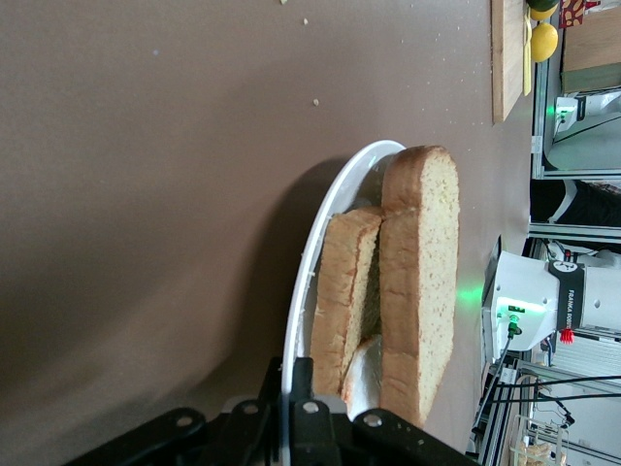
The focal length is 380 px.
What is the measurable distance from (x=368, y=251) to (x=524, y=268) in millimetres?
598

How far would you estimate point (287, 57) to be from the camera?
177mm

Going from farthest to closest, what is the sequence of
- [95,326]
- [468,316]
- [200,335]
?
1. [468,316]
2. [200,335]
3. [95,326]

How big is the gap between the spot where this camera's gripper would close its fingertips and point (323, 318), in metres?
0.030

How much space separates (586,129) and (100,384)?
2691 millimetres

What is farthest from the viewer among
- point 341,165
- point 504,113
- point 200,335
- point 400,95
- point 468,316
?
point 504,113

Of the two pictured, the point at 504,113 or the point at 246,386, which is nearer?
the point at 246,386

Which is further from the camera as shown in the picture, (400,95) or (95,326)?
(400,95)

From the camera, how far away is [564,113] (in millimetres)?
2128

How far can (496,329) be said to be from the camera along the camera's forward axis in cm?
64.4

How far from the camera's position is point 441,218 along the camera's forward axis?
0.631ft

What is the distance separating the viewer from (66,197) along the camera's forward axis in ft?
0.340

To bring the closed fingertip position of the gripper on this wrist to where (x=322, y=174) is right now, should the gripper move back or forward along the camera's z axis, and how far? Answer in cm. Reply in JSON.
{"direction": "forward", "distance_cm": 4.3}

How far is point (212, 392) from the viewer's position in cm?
15.1

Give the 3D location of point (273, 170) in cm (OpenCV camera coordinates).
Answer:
(-1.9, -3.1, 17.3)

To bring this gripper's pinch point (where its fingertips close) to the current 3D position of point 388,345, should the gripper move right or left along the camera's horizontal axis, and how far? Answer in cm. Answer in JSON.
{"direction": "right", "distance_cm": 4.6}

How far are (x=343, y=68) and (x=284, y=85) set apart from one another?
5.9cm

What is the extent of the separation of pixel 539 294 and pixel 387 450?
0.636 meters

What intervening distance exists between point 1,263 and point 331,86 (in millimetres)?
171

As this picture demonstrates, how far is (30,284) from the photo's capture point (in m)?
0.098

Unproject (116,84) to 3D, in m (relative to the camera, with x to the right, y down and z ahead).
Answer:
(-0.060, -0.046, 0.113)

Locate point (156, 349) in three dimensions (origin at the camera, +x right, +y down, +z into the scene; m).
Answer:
(-0.054, 0.039, 0.130)

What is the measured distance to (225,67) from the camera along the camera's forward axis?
0.147m

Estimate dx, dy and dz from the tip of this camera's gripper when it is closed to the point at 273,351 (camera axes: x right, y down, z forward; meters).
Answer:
(-0.009, -0.007, 0.017)

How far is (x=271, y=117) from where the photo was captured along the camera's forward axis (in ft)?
0.559

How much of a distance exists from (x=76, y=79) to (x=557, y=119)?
261.1 centimetres

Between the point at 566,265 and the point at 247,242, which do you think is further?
the point at 566,265
